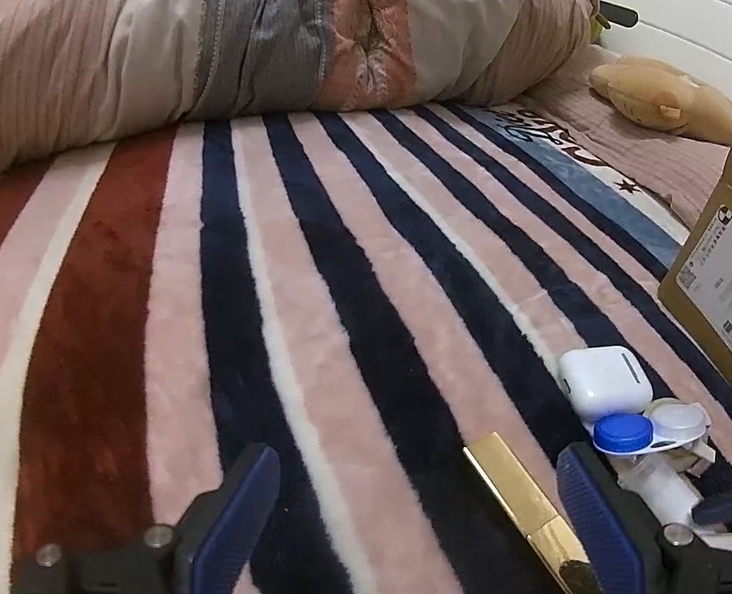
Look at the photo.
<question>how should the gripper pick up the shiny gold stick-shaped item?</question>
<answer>Close the jaws gently across its narrow width, since the smooth surface could slip or scratch.</answer>
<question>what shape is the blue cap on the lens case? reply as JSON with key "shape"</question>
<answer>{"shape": "round"}</answer>
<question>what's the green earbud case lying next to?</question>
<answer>it's white, not green; it's by the contact lens case</answer>
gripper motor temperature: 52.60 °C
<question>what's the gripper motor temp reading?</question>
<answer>The gripper motor temperature reads 52.60 °C.</answer>
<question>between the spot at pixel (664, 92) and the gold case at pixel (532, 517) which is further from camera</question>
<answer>the spot at pixel (664, 92)</answer>
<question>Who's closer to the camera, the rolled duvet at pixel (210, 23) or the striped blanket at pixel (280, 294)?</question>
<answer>the striped blanket</answer>
